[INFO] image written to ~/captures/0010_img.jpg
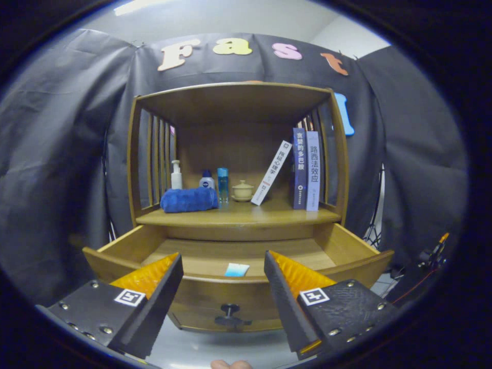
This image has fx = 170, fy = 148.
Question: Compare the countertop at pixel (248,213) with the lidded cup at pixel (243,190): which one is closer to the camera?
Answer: countertop

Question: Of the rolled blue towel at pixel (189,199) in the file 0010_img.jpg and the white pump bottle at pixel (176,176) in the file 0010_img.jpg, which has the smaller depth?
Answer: rolled blue towel

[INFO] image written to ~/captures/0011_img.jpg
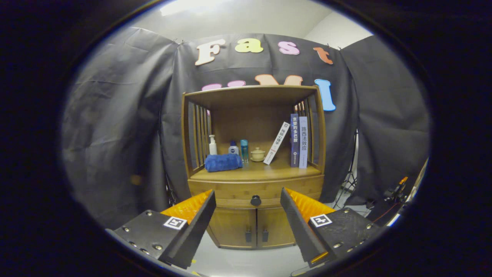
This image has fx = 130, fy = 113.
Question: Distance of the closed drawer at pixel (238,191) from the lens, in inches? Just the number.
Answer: 17.1

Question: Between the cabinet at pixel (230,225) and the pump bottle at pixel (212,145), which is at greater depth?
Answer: pump bottle

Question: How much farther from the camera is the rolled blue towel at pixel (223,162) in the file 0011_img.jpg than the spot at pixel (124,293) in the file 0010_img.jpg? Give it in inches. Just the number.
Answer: 19.6

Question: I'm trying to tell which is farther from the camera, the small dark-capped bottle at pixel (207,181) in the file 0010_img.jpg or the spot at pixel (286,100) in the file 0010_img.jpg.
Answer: small dark-capped bottle at pixel (207,181) in the file 0010_img.jpg

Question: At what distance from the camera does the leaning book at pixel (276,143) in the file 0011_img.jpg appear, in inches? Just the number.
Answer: 23.9

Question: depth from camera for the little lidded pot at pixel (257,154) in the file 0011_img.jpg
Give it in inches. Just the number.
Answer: 27.2

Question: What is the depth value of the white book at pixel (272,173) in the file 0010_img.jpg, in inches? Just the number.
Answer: 21.1

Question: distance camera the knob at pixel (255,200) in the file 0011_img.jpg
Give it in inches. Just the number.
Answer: 16.2

